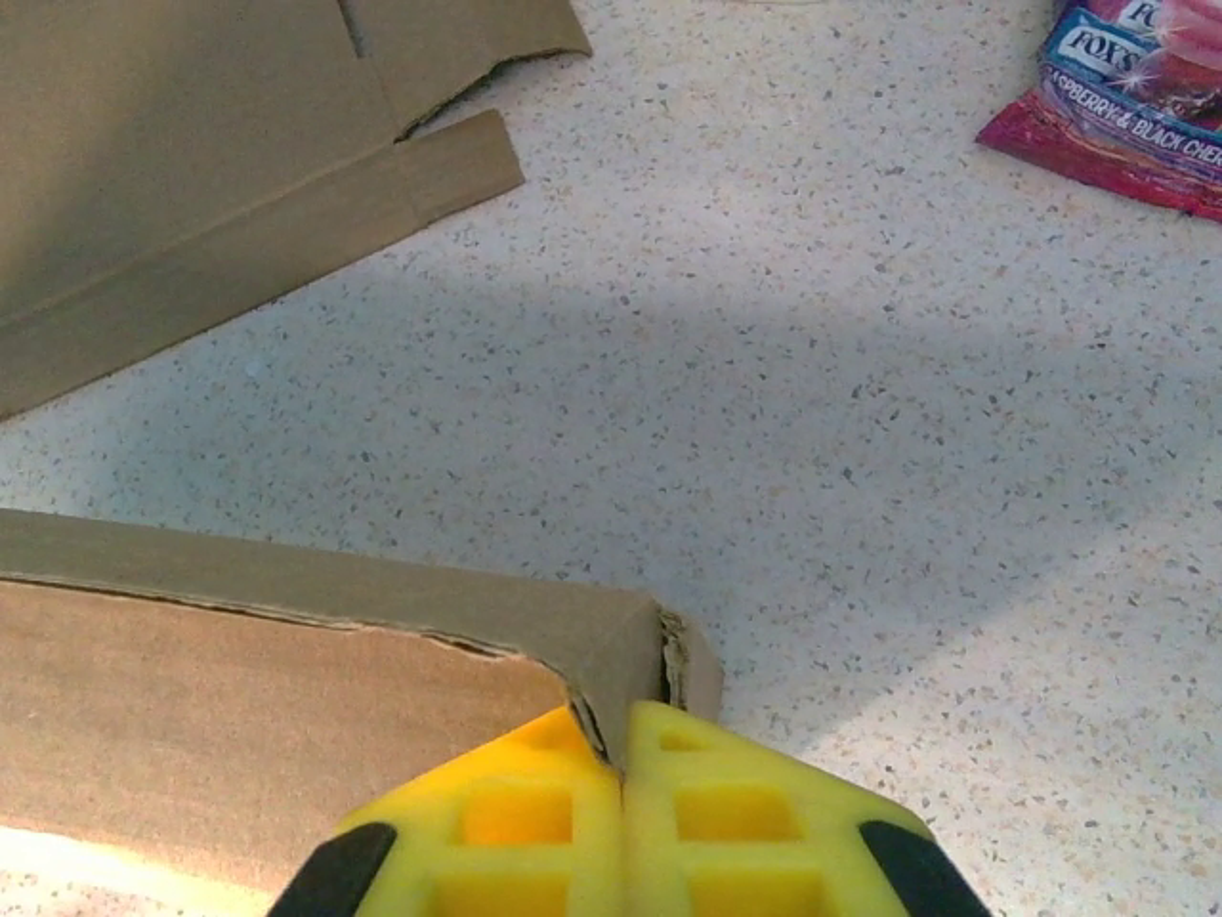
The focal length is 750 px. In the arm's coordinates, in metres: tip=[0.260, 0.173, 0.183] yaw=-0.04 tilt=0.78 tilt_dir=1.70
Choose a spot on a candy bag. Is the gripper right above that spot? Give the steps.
Candy bag: at (1121, 115)
Going straight down, the gripper lands at: (706, 719)
Gap right in the image ≈ 0.154 m
Gap up in the image ≈ 0.198 m
Image right, in the arm's axes = (cos(yaw), sin(yaw)) = (cos(-0.04), sin(-0.04)) = (0.999, -0.040)
Image up, in the arm's axes = (-sin(yaw), cos(yaw)) = (0.040, 0.999)
Move = gap right × image right + gap up × image up = 0.154 × (0.999, -0.040) + 0.198 × (0.040, 0.999) = (0.162, 0.192) m
New position = tip + move = (0.260, 0.173) + (0.162, 0.192) = (0.422, 0.365) m
Distance to move = √(0.162² + 0.192²) = 0.251 m
Lined up (within 0.02 m)? 0.251 ≥ 0.02, so no
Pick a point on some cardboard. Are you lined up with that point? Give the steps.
Cardboard: at (210, 153)
Going straight down, the gripper lands at: (706, 719)
Gap right in the image ≈ -0.223 m
Gap up in the image ≈ 0.255 m
Image right, in the arm's axes = (cos(yaw), sin(yaw)) = (cos(-0.04), sin(-0.04)) = (0.999, -0.040)
Image up, in the arm's axes = (-sin(yaw), cos(yaw)) = (0.040, 0.999)
Move = gap right × image right + gap up × image up = -0.223 × (0.999, -0.040) + 0.255 × (0.040, 0.999) = (-0.213, 0.264) m
New position = tip + move = (0.260, 0.173) + (-0.213, 0.264) = (0.047, 0.437) m
Distance to move = √((-0.213)² + 0.264²) = 0.339 m
Lined up (within 0.02 m)? 0.339 ≥ 0.02, so no
